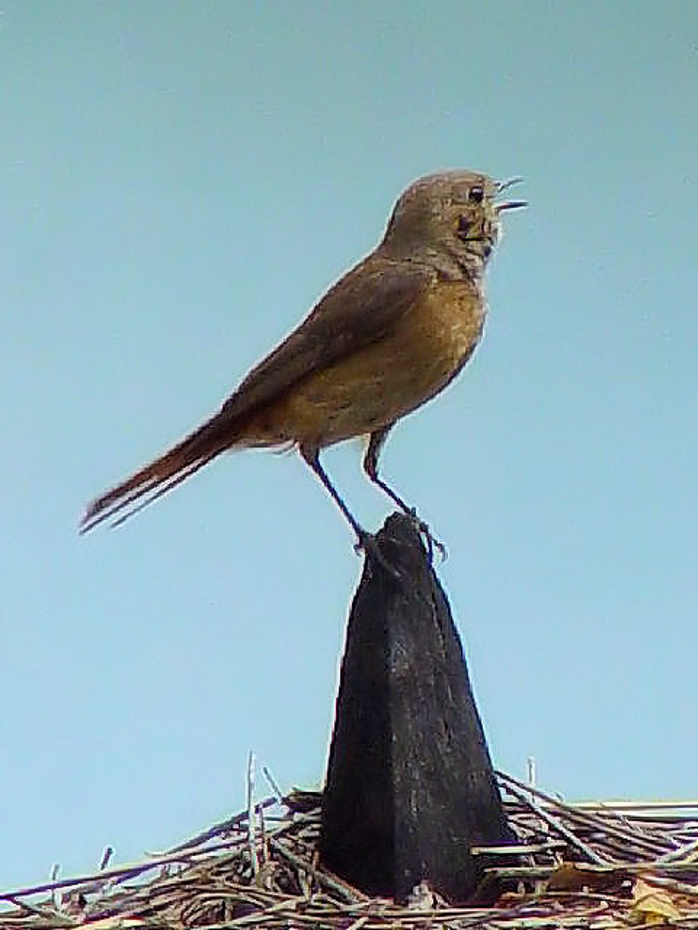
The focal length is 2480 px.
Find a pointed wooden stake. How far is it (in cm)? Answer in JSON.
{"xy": [407, 738], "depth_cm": 64.1}
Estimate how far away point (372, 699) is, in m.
0.646
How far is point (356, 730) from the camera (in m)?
0.647
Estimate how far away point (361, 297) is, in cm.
70.3
